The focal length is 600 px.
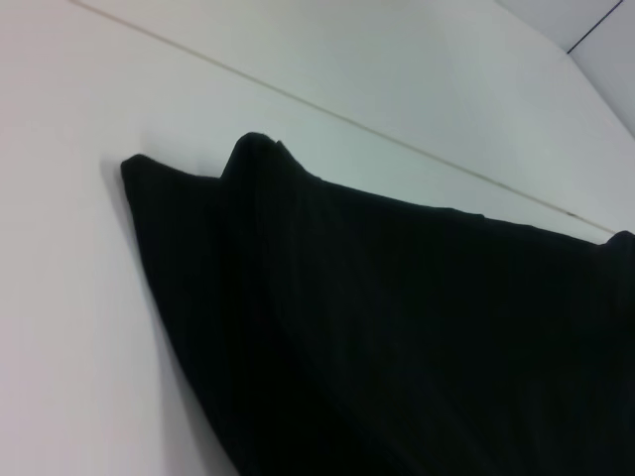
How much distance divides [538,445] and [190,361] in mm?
191

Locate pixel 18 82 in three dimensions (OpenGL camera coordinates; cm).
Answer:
(-12.7, 6.9, -26.5)

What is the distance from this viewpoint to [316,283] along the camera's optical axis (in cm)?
27.7

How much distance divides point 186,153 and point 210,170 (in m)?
0.015

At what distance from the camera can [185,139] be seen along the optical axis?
310 mm

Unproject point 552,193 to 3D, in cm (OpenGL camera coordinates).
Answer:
(23.7, 4.7, -59.9)

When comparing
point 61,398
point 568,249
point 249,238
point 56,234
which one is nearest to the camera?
point 61,398

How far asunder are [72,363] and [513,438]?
21.3cm

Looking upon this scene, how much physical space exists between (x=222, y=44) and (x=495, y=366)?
0.858 feet

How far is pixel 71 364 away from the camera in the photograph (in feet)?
0.652

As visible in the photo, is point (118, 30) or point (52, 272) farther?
point (118, 30)

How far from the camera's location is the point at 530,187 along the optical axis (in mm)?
571

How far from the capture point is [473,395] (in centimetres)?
30.6

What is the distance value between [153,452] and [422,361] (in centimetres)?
14.8

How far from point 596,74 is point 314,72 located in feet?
2.810

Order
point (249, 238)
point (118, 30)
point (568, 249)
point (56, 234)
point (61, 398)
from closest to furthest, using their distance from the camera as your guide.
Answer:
point (61, 398), point (56, 234), point (249, 238), point (118, 30), point (568, 249)

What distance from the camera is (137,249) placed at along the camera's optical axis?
0.245 m

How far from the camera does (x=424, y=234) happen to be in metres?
0.385

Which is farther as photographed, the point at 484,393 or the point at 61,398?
the point at 484,393

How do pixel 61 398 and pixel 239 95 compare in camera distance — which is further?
pixel 239 95

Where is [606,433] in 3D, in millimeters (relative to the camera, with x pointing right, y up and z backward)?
(172, -112, -355)

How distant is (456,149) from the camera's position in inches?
20.70

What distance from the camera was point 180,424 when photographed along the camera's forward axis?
0.684 feet
